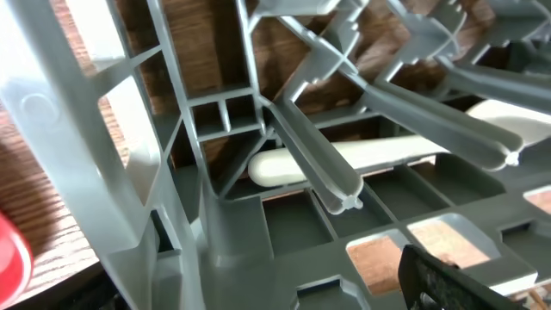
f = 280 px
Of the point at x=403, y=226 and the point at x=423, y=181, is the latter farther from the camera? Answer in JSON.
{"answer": true}
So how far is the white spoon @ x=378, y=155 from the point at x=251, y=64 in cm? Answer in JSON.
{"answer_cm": 8.7}
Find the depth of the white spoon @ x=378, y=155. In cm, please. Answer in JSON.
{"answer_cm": 16.1}
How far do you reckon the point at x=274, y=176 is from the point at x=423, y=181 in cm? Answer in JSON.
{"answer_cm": 8.5}
